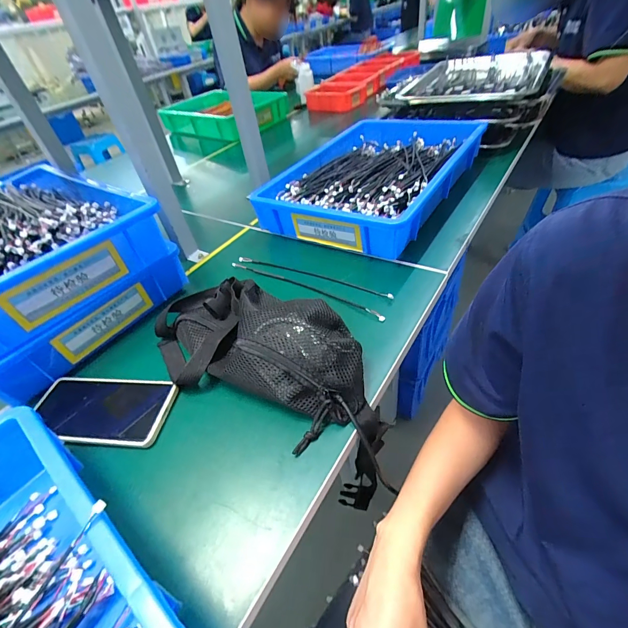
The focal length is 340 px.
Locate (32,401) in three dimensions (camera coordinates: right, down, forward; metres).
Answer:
(-0.356, 0.111, 0.426)

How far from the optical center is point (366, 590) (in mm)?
304

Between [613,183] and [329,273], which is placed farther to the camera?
[613,183]

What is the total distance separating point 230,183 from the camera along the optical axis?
0.998 meters

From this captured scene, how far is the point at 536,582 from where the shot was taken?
0.324 meters

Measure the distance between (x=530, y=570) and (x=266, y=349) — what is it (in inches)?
13.26

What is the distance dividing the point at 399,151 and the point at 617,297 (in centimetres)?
59.5

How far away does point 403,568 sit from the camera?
30.3cm

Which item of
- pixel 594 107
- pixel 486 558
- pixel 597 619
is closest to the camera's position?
pixel 597 619

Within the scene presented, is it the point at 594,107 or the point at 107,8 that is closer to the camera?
the point at 107,8

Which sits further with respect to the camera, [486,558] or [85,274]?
[85,274]

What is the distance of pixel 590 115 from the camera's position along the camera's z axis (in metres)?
0.931

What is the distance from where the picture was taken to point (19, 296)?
0.371 metres

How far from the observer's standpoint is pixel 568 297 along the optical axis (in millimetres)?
206

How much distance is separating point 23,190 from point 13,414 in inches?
21.89

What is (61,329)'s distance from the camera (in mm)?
423

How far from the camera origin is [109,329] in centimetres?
47.8

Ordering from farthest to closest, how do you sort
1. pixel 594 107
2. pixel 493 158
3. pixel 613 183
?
pixel 613 183, pixel 594 107, pixel 493 158

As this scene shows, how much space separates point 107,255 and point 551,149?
121.9cm

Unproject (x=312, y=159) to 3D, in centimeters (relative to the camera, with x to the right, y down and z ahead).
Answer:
(-0.3, -31.9, 69.6)

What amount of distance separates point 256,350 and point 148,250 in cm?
24.3

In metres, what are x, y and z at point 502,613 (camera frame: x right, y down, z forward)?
(0.197, 0.313, 0.352)

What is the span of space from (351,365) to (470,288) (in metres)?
1.475
